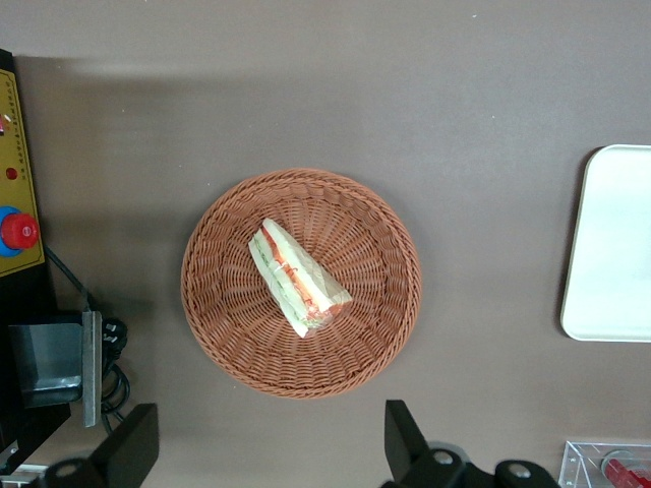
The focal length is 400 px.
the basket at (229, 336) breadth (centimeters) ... 29
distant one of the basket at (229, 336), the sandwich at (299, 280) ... basket
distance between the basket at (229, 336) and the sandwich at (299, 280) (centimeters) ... 16
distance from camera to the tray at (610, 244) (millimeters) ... 526
